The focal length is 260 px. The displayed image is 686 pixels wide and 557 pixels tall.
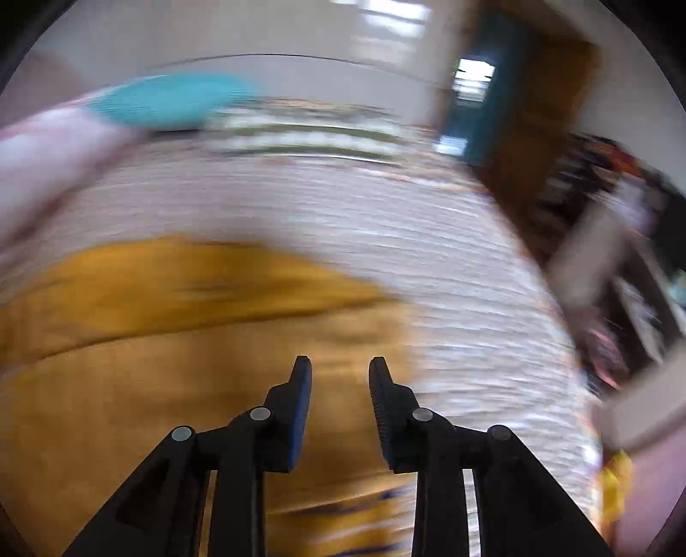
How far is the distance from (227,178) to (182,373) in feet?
1.12

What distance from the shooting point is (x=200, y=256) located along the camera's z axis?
0.26 meters

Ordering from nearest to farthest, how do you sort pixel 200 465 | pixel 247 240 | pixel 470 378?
pixel 200 465
pixel 470 378
pixel 247 240

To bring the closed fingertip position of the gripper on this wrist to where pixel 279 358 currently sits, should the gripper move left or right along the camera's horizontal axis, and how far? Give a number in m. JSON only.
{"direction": "left", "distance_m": 0.046}

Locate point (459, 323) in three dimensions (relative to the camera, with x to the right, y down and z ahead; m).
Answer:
(0.134, 0.031, 0.270)

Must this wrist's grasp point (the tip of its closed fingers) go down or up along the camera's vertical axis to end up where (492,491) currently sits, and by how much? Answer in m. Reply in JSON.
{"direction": "down", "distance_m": 0.020}

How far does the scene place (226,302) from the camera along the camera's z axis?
220 mm

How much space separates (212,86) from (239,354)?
56.7cm

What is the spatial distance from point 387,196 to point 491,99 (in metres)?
2.91

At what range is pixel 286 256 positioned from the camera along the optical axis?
0.27 meters

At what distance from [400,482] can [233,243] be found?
290 millimetres

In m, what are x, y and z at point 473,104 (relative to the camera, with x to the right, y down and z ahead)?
(1.439, -2.036, 1.989)

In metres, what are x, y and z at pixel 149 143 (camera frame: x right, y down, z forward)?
(-0.536, -0.428, 0.509)

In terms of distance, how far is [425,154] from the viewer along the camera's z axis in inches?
25.26

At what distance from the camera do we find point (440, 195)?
1.566ft

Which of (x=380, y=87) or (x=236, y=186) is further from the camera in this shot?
(x=380, y=87)

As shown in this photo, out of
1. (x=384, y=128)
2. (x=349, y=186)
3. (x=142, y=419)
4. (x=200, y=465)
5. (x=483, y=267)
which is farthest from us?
(x=384, y=128)

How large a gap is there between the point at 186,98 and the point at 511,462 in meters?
0.69

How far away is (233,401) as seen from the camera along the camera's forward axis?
16.4cm

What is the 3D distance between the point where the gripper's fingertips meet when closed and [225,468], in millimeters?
81

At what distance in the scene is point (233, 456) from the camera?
60 mm

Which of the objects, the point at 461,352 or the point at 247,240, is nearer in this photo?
the point at 461,352

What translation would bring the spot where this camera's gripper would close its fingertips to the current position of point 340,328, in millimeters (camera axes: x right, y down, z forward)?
(0, -8, 94)

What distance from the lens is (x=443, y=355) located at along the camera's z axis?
24.1cm

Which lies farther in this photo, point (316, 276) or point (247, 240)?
point (247, 240)

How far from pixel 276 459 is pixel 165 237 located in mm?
304

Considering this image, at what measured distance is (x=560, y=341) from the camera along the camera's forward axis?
27.5 cm
